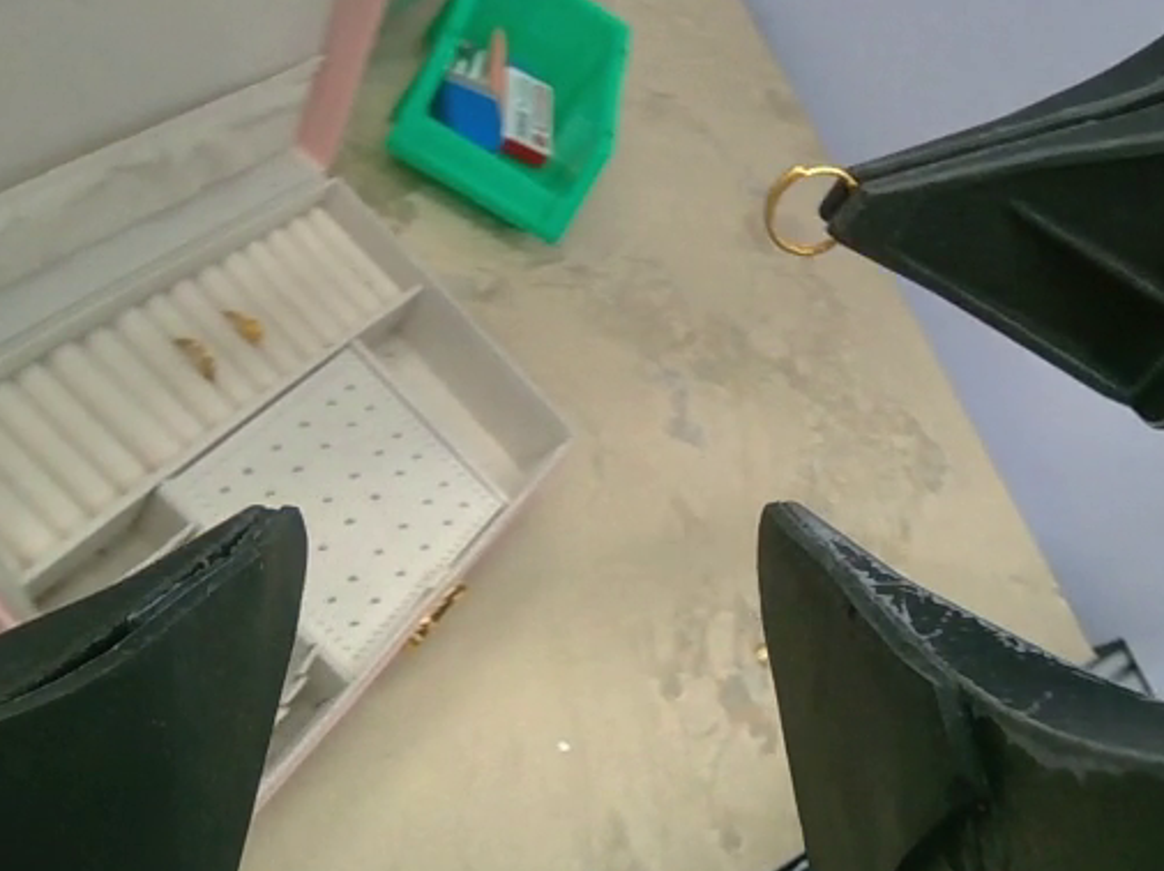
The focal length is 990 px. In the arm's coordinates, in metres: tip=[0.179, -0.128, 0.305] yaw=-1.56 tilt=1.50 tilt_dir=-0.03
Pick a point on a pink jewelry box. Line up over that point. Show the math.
Pink jewelry box: at (121, 337)
Where the gripper would land: (82, 858)
Error right in the image ~ -0.049 m (measured parallel to the ground, though from here the point appears right of the landing spot)
Error up in the image ~ 0.165 m
Image right, in the arm's axes = (cos(yaw), sin(yaw)) = (cos(-1.56), sin(-1.56)) = (0.011, -1.000)
Image up, in the arm's axes = (-sin(yaw), cos(yaw)) = (1.000, 0.011)
Move = error right * image right + error up * image up = -0.049 * (0.011, -1.000) + 0.165 * (1.000, 0.011) = (0.164, 0.051) m
Target = tip + move = (0.179, -0.128) + (0.164, 0.051) = (0.343, -0.077) m
Length of the move = sqrt(0.164**2 + 0.051**2) = 0.172 m
Lined up before the move (within 0.02 m)? 0.172 >= 0.02, so no
